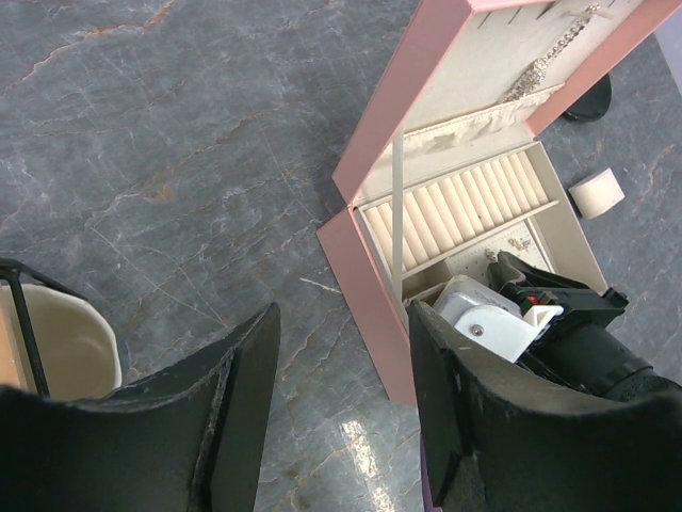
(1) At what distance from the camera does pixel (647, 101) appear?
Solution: 66.2 centimeters
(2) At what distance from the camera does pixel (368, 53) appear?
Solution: 45.8 centimeters
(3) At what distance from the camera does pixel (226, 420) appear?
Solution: 8.3 centimeters
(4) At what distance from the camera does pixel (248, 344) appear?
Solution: 10.2 centimeters
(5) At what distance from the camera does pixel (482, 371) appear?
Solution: 8.3 centimeters
